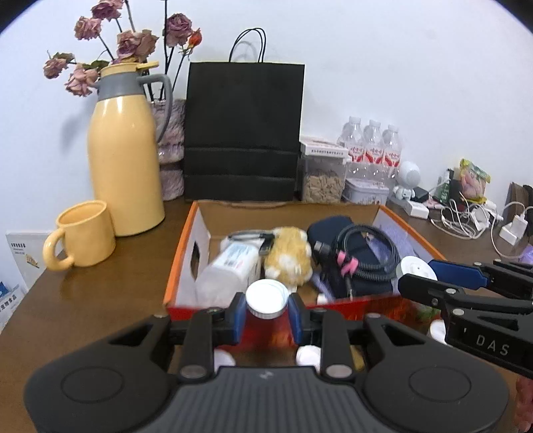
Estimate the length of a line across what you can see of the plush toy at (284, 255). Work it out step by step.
True size ≈ 5.1 cm
Edge pixels: (269, 250), (311, 264)
Size in the image = √((311 − 269)² + (264 − 250)²) = 44 px
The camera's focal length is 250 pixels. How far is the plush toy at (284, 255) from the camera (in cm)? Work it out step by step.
Depth = focal length × true size / size in the image = 250 × 5.1 / 44 = 29.0 cm
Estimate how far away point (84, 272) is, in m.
0.303
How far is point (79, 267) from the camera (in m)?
0.311
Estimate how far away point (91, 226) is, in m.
0.299
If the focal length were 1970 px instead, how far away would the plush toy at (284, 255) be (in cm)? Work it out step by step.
Depth = focal length × true size / size in the image = 1970 × 5.1 / 44 = 228.3 cm
